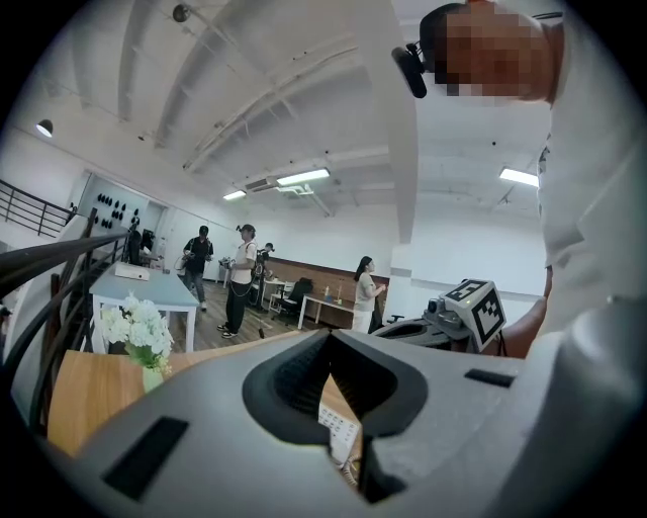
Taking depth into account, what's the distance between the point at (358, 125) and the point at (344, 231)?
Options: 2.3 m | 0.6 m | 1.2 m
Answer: 2.3 m
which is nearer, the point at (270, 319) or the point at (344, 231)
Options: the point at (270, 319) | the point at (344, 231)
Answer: the point at (270, 319)
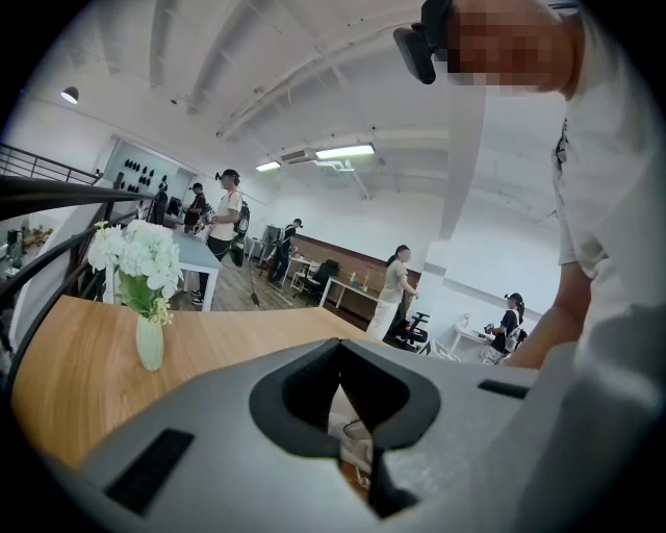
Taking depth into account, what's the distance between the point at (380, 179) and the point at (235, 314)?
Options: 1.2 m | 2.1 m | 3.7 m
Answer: 3.7 m
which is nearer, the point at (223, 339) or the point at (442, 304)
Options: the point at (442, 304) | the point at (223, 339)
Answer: the point at (223, 339)
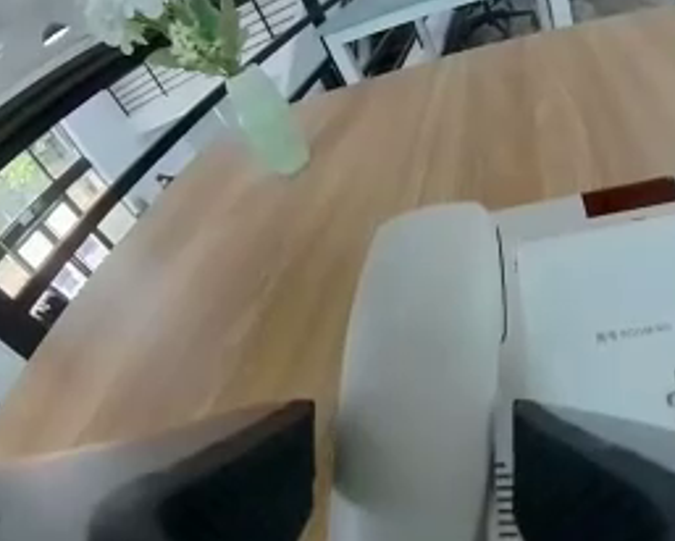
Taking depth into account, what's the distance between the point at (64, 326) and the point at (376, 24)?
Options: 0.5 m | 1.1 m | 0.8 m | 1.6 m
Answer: 1.1 m
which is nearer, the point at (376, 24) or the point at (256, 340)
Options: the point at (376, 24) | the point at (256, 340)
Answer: the point at (256, 340)
